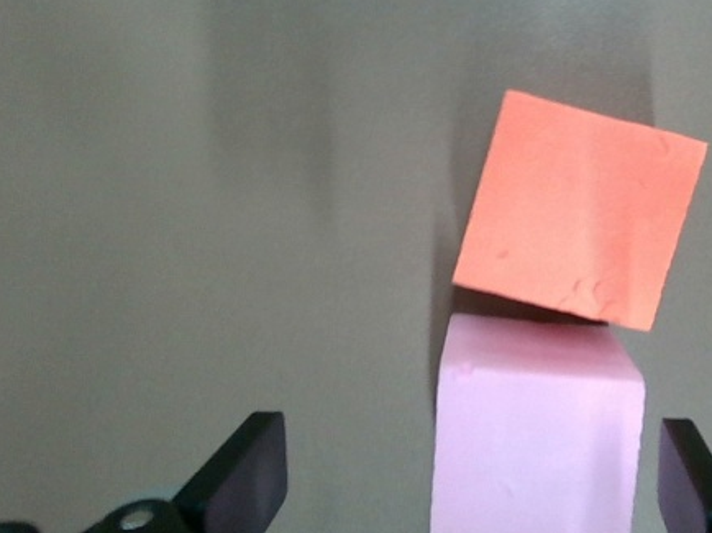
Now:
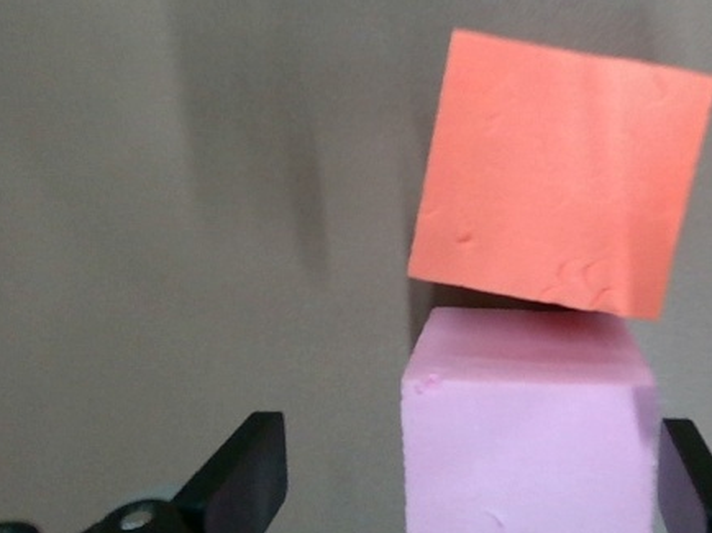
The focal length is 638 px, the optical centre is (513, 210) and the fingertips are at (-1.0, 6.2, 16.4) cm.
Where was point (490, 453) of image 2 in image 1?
[508, 432]
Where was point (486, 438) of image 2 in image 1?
[505, 419]
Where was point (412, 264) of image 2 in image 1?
[458, 273]
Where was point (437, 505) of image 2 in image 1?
[460, 474]
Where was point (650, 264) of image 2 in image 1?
[647, 286]
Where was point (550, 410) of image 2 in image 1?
[558, 399]
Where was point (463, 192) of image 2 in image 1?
[504, 218]
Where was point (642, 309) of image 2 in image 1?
[638, 320]
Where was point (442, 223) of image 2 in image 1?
[485, 242]
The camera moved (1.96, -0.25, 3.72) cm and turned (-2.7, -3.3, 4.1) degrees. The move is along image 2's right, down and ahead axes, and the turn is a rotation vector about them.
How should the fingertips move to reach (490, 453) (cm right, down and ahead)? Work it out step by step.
Match in image 1: (508, 432)
Lens distortion: small
Without the rotation = (508, 432) rotated by (2.7, 3.3, -4.1) degrees = (559, 398)
Shift in x = 559 - 490 = 69 px
Pixels from centre = 559 - 513 = 46 px
Depth = (focal length * move right - pixels from centre * move ahead) / shift = (638 * 1.96 - 46 * 3.72) / 69 = (1250.48 - 171.12) / 69 = 1079.36 / 69 = 15.6 cm
Right of the camera = (x - centre x) * depth / focal length = (490 - 513) * 15.6 / 638 = -0.6 cm
Down from the camera = (y - centre y) * depth / focal length = (453 - 210) * 15.6 / 638 = 5.9 cm
From the fingertips = (right, down, depth) - fingertips = (-0.6, 5.9, 15.6) - (-1.0, 6.2, 16.4) = (0.4, -0.3, -0.8) cm
Between the fingers? yes
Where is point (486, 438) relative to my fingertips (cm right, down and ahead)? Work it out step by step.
Match in image 1: (505, 419)
Lens distortion: small
Without the rotation = (505, 419) rotated by (2.7, 3.3, -4.1) degrees = (555, 385)
Shift in x = 555 - 486 = 69 px
Pixels from centre = 555 - 513 = 42 px
Depth = (focal length * move right - pixels from centre * move ahead) / shift = (638 * 1.96 - 42 * 3.72) / 69 = (1250.48 - 156.24) / 69 = 1094.24 / 69 = 15.9 cm
Right of the camera = (x - centre x) * depth / focal length = (486 - 513) * 15.9 / 638 = -0.7 cm
Down from the camera = (y - centre y) * depth / focal length = (438 - 210) * 15.9 / 638 = 5.7 cm
From the fingertips = (right, down, depth) - fingertips = (-0.7, 5.7, 15.9) - (-1.0, 6.2, 16.4) = (0.3, -0.5, -0.5) cm
Between the fingers? yes
